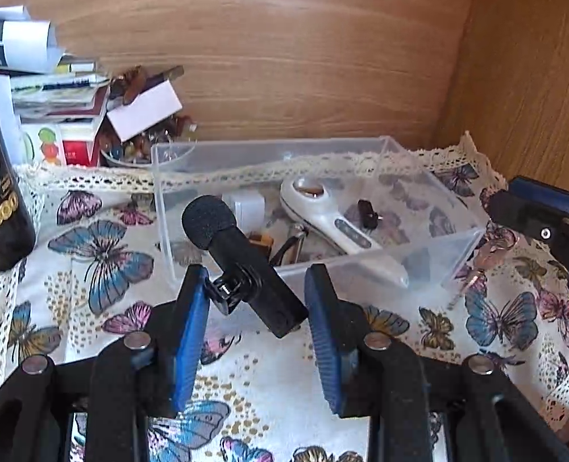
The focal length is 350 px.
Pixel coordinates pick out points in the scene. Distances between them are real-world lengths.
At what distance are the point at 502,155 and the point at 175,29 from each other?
1.533ft

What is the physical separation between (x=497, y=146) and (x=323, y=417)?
1.428 ft

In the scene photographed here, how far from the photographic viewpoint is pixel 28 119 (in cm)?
22.5

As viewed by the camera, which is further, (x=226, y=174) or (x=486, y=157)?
(x=486, y=157)

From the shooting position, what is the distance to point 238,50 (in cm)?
37.1

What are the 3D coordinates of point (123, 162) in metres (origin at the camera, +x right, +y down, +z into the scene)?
(-0.158, -0.065, 0.312)

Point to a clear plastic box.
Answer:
(456, 244)

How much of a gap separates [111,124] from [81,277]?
0.16 m

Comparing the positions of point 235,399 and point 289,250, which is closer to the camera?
point 235,399

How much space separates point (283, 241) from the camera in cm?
32.9

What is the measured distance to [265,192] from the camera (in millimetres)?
380

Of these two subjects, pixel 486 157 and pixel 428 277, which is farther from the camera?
pixel 486 157

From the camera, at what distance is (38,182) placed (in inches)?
10.43

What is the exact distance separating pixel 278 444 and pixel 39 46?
0.33 meters

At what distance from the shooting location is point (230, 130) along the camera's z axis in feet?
1.44

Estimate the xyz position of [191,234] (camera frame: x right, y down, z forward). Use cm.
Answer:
(-3.5, 0.2, 12.9)

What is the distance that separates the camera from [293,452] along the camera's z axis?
0.616 ft

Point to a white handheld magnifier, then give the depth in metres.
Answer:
(331, 217), 0.327 metres

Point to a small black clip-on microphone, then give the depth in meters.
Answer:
(237, 255), 0.125 meters

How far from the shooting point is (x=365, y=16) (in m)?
0.39
